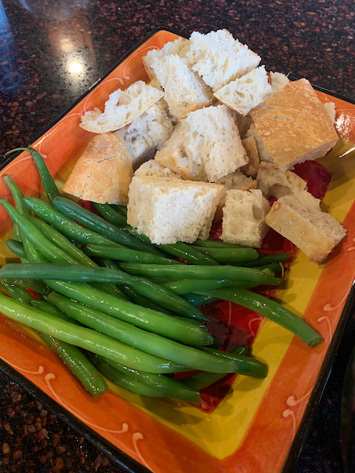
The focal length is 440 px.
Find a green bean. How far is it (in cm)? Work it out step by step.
Location: (136, 335)
Opposite edges: (48, 299), (234, 366)
Span in the image = sqrt((234 - 48)^2 + (366 - 299)^2) = 198 px
Physical span: about 9.0 cm
Depth = focal length * physical span / span in the image = 440 * 9.0 / 198 = 20.0 cm
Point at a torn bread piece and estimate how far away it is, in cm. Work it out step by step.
Location: (172, 208)
Opposite edges: (128, 206), (214, 210)
Span in the image = sqrt((214 - 128)^2 + (210 - 206)^2) = 86 px
Physical span: about 4.6 cm
Depth = focal length * physical span / span in the image = 440 * 4.6 / 86 = 23.5 cm
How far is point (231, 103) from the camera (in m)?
0.255
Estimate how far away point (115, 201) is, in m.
0.255
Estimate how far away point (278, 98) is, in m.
0.259
